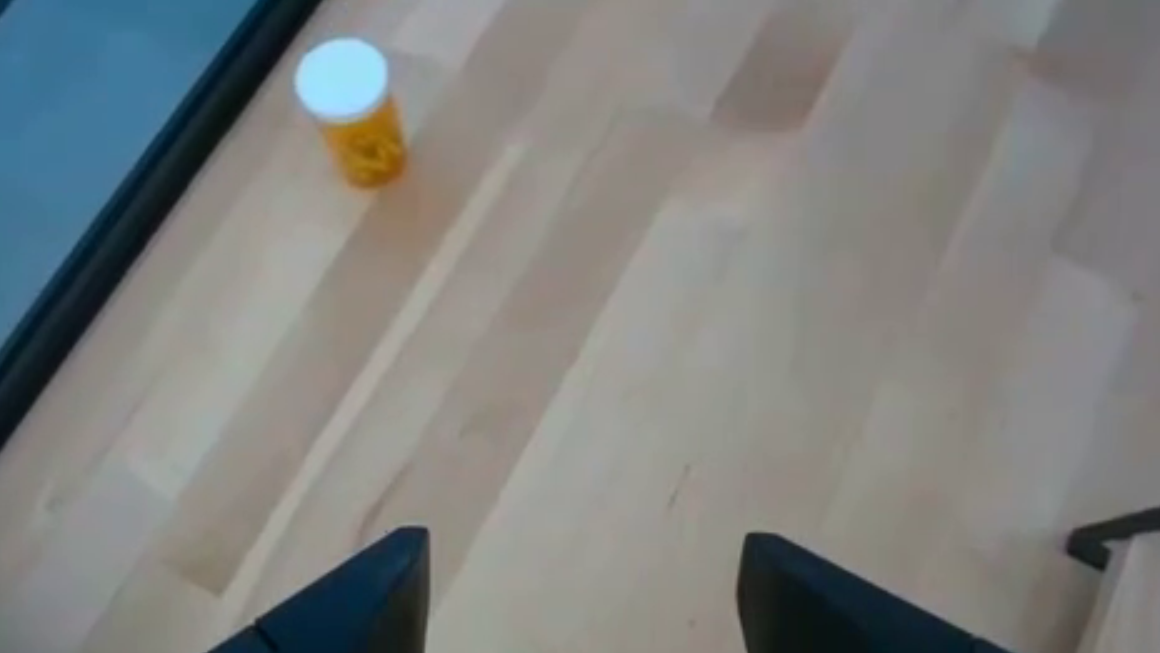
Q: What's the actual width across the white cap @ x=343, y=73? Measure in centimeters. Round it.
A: about 4 centimeters
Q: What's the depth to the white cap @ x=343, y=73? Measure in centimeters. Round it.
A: about 39 centimeters
